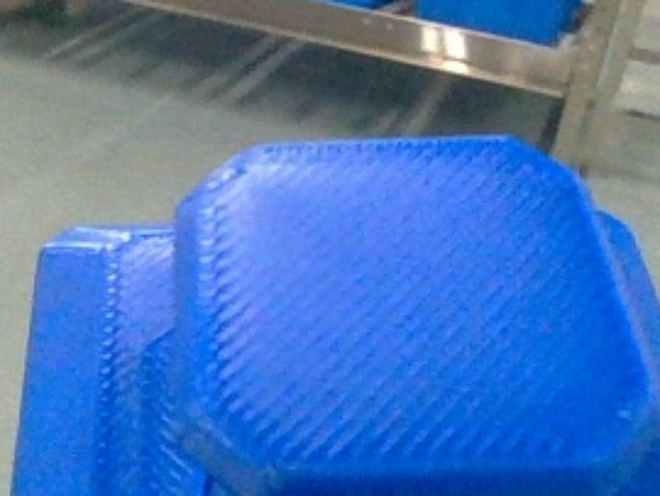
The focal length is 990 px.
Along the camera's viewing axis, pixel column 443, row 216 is 6.9 cm out.
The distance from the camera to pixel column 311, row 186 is 6.9 cm.
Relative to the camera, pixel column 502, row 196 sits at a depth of 7.1 cm.
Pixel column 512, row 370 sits 6.1 cm from the camera.
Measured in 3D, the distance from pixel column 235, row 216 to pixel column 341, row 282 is 0.9 cm.
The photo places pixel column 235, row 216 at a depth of 6.7 cm.
